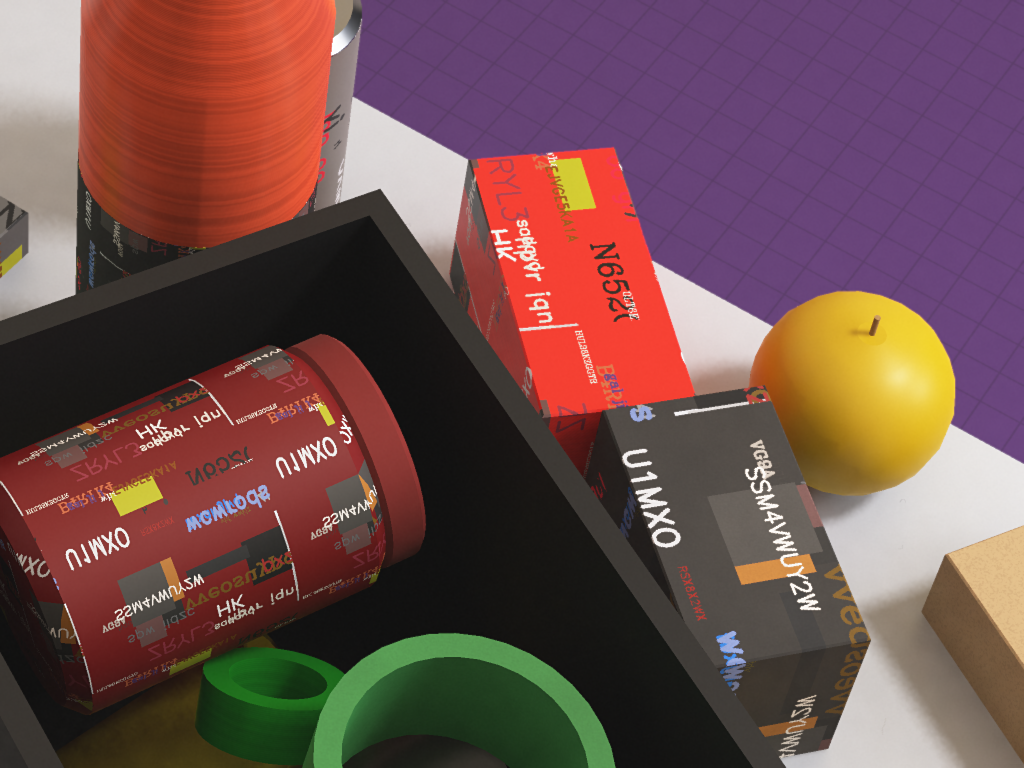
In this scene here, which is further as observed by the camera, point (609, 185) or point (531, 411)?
point (609, 185)

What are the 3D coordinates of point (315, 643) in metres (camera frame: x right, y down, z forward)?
(-0.076, 0.100, 1.162)

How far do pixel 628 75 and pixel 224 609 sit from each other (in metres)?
1.521

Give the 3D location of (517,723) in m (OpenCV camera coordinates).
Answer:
(0.002, 0.106, 0.944)

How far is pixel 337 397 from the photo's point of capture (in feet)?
3.142

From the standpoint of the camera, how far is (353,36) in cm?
120.4

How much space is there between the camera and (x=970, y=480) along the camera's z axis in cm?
125.5

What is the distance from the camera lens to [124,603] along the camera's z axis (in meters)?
0.923

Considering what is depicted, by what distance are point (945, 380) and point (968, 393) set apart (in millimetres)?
1065

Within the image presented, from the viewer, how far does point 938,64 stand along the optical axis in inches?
97.22

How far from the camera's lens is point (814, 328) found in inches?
47.27

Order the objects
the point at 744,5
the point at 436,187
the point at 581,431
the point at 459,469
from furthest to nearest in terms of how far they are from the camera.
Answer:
1. the point at 744,5
2. the point at 436,187
3. the point at 581,431
4. the point at 459,469

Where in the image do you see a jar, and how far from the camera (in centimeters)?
[202, 519], 93.1 centimeters

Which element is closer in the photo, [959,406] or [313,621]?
[313,621]

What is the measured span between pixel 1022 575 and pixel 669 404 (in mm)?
154

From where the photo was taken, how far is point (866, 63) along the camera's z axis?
96.83 inches

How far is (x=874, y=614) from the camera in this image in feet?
3.959
